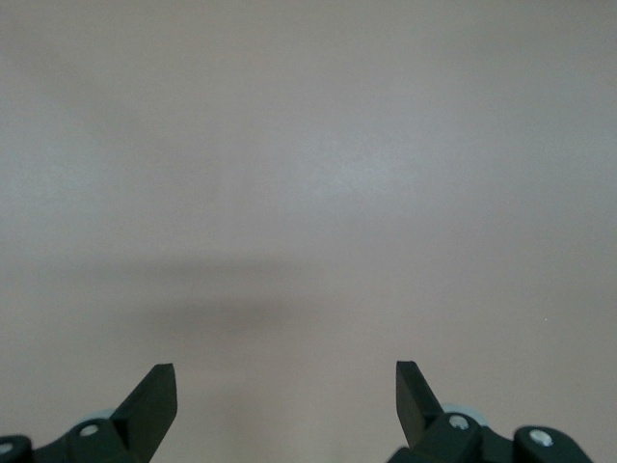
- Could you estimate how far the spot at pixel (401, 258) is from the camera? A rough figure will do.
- 25 inches
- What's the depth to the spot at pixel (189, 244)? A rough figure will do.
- 25 inches
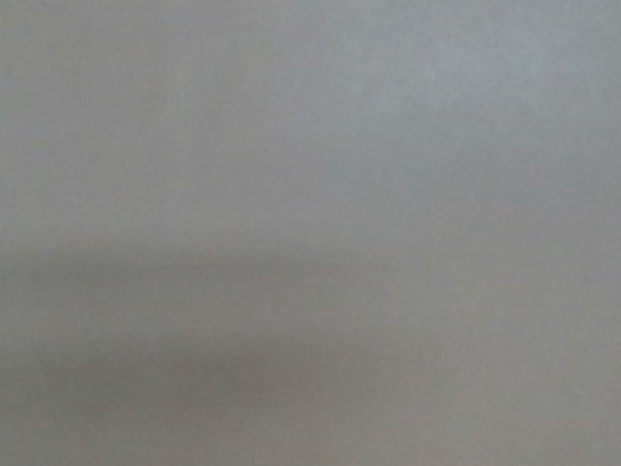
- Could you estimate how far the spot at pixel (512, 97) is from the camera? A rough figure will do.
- 24 inches
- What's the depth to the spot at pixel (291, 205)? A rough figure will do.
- 25 inches
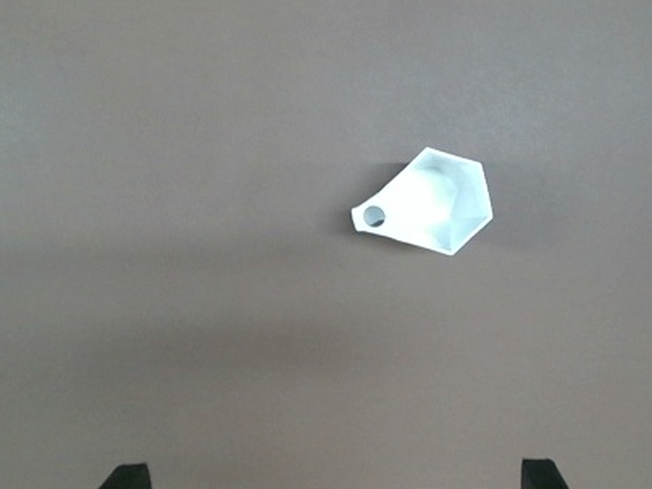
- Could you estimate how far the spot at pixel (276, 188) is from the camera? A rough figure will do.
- 23 inches
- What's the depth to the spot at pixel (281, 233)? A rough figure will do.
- 24 inches
